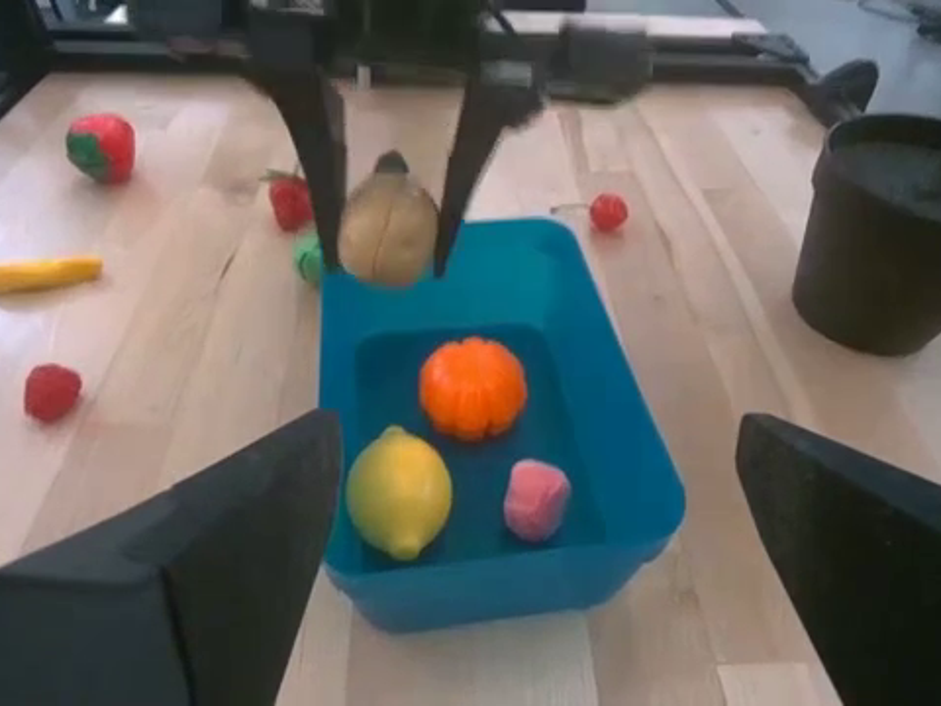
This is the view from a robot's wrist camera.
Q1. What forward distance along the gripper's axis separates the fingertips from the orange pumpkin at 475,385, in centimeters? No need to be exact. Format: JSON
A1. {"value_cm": 18}

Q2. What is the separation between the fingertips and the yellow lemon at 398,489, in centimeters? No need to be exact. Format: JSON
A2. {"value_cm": 15}

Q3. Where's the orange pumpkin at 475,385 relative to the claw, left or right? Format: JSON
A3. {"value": "left"}

